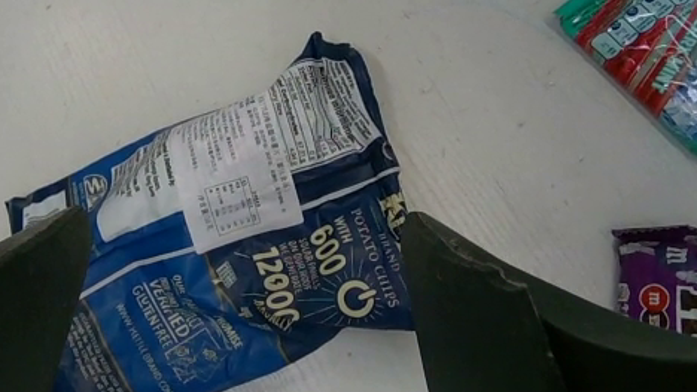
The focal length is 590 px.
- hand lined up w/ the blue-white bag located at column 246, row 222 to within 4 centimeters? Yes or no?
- No.
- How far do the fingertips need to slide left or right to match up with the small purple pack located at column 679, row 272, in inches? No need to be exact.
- Best guess: 7 inches right.
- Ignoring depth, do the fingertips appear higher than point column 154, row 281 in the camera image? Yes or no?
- Yes.
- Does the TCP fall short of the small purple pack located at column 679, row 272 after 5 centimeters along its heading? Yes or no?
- No.
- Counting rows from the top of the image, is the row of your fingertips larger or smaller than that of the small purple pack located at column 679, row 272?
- The row number is smaller for the fingertips.
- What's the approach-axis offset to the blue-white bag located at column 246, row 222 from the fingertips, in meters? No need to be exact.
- 0.06 meters from the fingertips.
